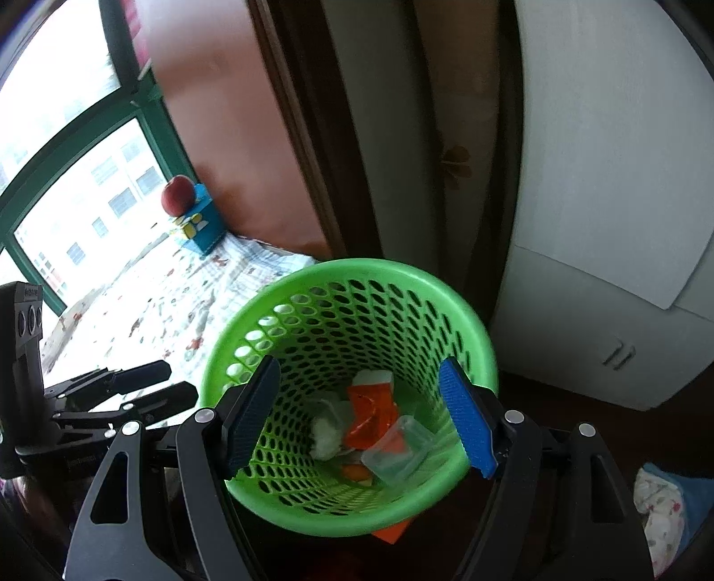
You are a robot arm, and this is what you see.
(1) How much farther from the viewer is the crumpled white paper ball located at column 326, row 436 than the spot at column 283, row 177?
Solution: ~48 mm
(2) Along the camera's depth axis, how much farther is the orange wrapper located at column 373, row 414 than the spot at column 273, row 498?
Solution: ~180 mm
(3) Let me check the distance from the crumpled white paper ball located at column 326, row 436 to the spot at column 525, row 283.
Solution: ~458 mm
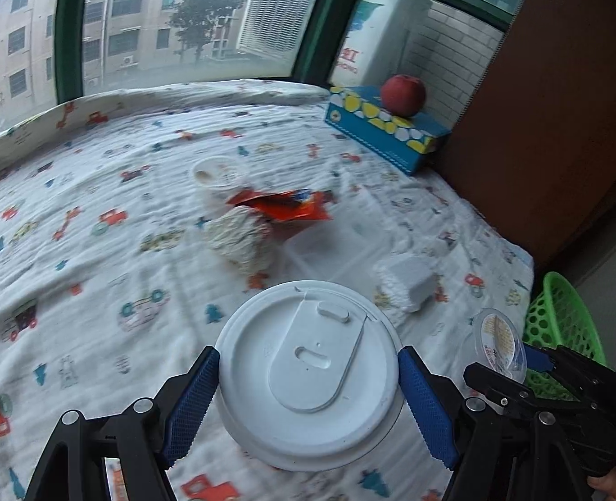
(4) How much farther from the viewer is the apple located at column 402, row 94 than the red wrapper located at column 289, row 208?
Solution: ~150 mm
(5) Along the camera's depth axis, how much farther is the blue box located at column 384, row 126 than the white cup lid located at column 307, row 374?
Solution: ~352 mm
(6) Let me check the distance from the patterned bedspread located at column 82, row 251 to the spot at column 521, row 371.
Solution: ~415 mm
